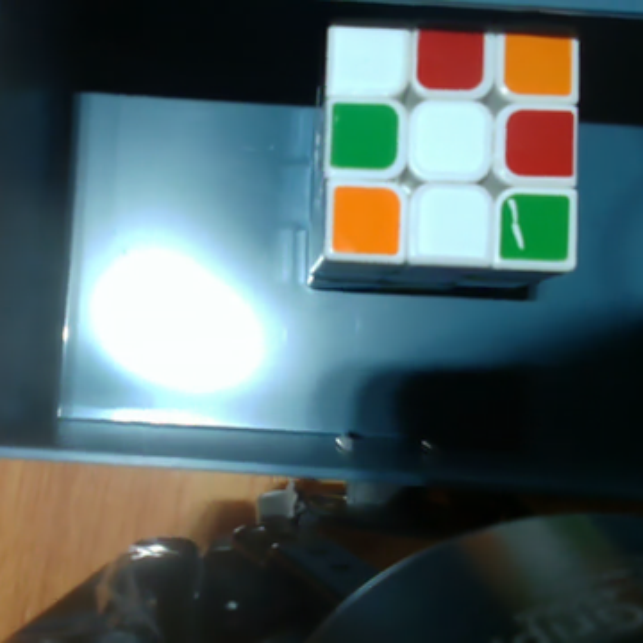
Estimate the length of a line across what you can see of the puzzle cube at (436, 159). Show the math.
True size ≈ 6.0 cm
Edges: (320, 154), (577, 166)
Apparent size = √((577 - 320)² + (166 - 154)²) = 257 px
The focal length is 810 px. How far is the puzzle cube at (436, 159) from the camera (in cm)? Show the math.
Distance from the camera = focal length × true size / apparent size = 810 × 6.0 / 257 = 18.9 cm
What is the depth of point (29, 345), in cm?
21.7
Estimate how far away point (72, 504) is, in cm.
23.9
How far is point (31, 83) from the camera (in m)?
0.21
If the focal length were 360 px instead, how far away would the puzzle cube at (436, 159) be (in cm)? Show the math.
Distance from the camera = focal length × true size / apparent size = 360 × 6.0 / 257 = 8.4 cm
